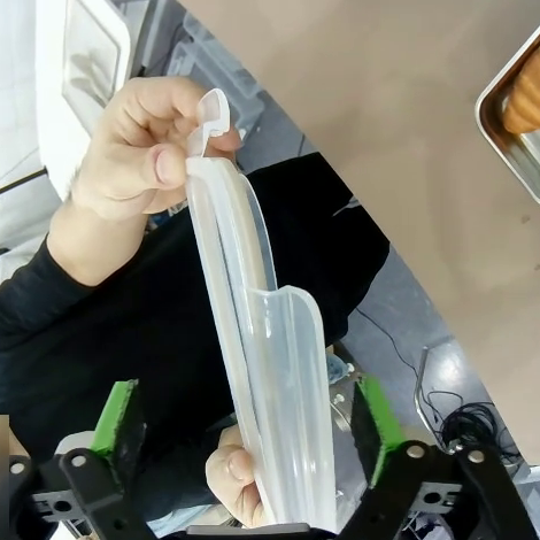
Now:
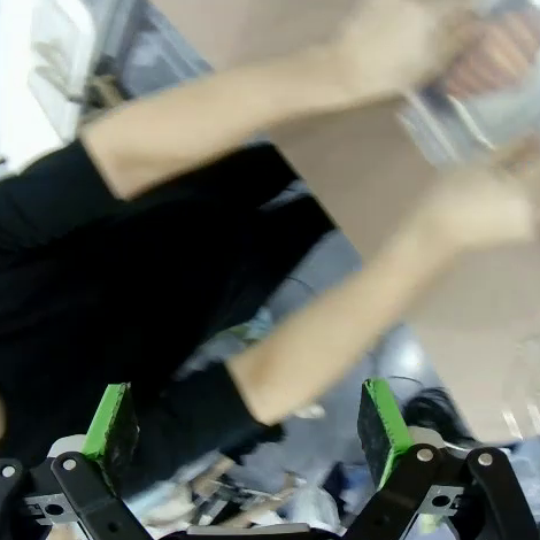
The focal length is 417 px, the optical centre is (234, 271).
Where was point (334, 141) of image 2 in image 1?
[396, 166]
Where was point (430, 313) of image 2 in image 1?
[488, 340]
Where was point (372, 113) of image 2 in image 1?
[437, 138]
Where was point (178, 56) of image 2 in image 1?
[216, 67]
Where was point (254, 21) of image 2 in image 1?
[310, 38]
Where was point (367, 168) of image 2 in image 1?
[429, 194]
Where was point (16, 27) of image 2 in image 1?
[52, 39]
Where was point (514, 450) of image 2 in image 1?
out of view
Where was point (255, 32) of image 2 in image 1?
[311, 50]
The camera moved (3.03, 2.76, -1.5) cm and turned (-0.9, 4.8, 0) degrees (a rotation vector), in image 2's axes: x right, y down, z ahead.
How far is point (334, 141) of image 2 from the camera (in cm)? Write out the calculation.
Match in image 1: (396, 166)
Lens distortion: too large to triangulate
Depth ≈ 49.6 cm
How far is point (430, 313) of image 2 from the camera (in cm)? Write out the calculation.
Match in image 1: (488, 340)
Lens distortion: too large to triangulate
Depth ≈ 51.5 cm
